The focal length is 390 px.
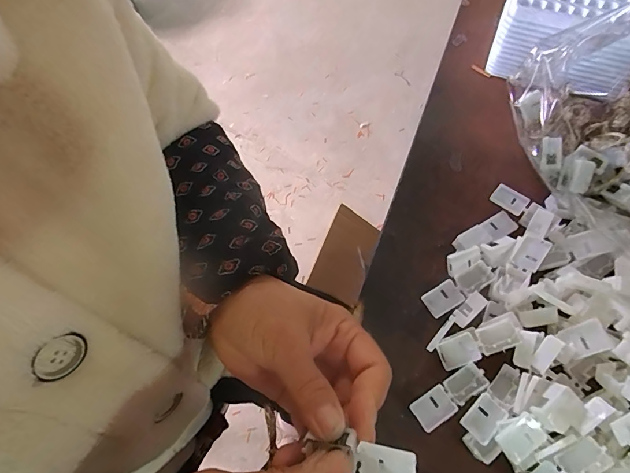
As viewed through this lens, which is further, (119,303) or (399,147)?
(399,147)

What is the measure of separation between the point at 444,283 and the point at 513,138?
158 millimetres

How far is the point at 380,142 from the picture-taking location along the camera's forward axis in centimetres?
127.4

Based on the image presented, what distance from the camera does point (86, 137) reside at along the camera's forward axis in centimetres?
18.7

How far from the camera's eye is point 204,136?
334mm

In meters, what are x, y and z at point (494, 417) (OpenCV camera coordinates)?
(0.117, 0.118, 0.252)

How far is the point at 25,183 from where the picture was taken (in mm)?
177

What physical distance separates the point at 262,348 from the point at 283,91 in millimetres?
1326

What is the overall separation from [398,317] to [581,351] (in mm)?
119

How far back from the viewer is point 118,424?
0.219 metres

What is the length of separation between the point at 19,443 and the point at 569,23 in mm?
479

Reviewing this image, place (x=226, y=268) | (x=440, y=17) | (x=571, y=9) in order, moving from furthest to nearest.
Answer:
(x=440, y=17), (x=571, y=9), (x=226, y=268)

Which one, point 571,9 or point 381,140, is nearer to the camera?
point 571,9

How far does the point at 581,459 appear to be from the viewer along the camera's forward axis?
0.228 meters

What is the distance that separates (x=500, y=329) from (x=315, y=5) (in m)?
1.754

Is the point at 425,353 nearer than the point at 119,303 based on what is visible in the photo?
No

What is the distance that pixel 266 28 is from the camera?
1594 millimetres

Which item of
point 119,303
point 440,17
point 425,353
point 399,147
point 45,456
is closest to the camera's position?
point 45,456

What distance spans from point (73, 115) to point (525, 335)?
301mm

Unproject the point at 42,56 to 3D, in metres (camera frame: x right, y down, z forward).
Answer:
(-0.121, -0.079, 0.171)

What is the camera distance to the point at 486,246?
30.4cm

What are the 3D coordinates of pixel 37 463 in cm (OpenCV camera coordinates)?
(-12.6, 10.3, 17.4)

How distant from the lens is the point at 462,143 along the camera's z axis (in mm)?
361
